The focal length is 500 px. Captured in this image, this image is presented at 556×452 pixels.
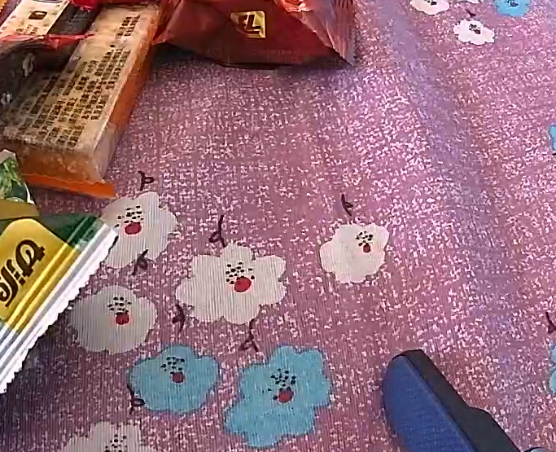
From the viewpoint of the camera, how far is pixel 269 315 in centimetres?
12.4

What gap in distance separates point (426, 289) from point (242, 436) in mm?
62

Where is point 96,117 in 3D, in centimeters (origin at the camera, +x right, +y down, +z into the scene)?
(-4.9, -3.0, 12.9)

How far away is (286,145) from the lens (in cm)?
15.5

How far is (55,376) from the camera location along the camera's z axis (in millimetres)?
106

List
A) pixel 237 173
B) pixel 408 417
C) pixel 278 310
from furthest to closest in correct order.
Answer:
pixel 237 173
pixel 278 310
pixel 408 417

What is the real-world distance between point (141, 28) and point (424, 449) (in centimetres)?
15.0

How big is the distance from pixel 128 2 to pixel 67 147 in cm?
7.2

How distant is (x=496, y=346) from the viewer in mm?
125

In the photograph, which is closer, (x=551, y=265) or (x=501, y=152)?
(x=551, y=265)

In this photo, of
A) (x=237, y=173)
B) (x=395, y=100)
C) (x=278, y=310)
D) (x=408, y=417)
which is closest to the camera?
(x=408, y=417)

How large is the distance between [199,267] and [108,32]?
3.47 inches

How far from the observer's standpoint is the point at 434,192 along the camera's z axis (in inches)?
5.90

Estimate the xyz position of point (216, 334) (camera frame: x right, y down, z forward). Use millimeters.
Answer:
(-14, 26, 119)

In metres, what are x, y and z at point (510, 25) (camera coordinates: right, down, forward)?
(0.120, -0.095, 0.216)

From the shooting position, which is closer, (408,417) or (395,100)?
(408,417)

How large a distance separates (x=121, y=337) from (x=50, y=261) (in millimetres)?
39

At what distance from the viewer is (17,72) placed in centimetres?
12.2

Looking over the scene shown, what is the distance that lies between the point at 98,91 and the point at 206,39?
47 millimetres

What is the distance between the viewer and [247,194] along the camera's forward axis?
0.472 feet

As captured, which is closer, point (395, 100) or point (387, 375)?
point (387, 375)

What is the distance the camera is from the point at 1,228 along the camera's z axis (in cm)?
8.0

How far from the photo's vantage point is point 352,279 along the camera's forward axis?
132 mm
